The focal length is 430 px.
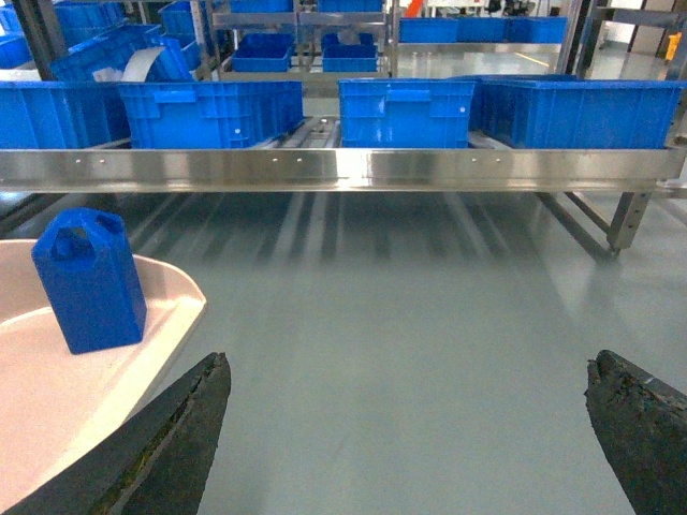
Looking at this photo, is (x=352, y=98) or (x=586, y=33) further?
(x=586, y=33)

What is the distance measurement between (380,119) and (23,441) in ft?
3.155

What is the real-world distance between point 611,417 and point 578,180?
1.002m

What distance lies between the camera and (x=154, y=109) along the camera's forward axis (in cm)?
107.2

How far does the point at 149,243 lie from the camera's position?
1.364 m

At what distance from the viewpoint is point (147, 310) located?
0.314 metres

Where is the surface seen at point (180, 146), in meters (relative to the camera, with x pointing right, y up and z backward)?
(-0.437, 0.303, -1.096)

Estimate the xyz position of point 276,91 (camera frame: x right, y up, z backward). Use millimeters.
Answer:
(-231, 527, -1306)

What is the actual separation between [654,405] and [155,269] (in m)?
0.307

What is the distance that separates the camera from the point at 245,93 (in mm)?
1089

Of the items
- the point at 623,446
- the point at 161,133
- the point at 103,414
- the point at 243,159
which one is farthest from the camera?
the point at 161,133

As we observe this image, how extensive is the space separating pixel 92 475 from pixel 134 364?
0.235 metres

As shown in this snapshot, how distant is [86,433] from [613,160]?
1060 millimetres

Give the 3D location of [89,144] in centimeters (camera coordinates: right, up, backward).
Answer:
(-65.1, 30.0, -106.1)

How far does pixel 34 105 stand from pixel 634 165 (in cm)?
136.5

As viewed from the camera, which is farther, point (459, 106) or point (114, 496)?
point (459, 106)

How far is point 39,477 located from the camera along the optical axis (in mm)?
223

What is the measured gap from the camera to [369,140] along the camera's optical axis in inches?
41.93

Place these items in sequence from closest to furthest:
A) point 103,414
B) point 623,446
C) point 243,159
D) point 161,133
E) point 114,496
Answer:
point 114,496 < point 623,446 < point 103,414 < point 243,159 < point 161,133

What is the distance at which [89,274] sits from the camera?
0.849ft

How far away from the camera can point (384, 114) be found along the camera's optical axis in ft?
3.406

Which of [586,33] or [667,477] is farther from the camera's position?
[586,33]

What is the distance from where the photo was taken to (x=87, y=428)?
0.793 ft
